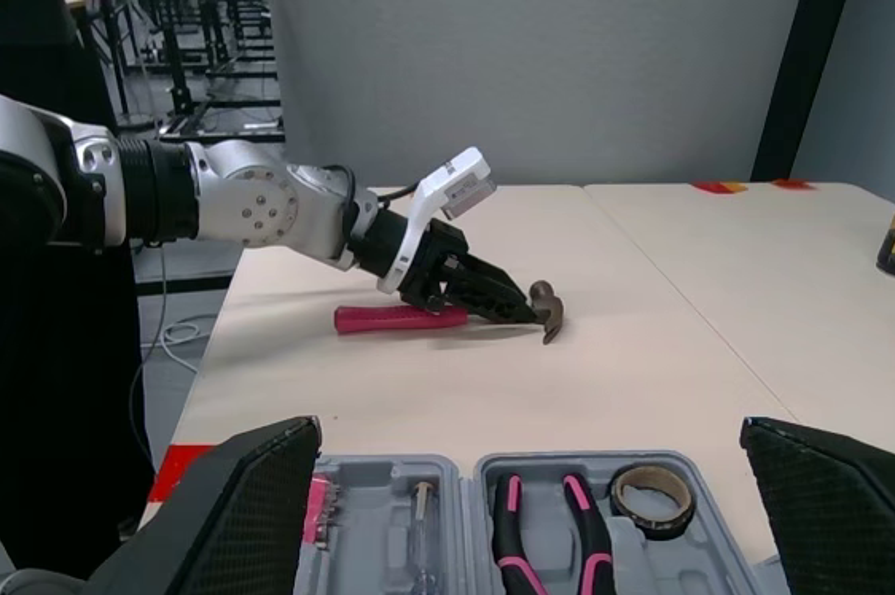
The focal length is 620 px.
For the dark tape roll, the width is 4 cm.
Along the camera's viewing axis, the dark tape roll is 32 cm out.
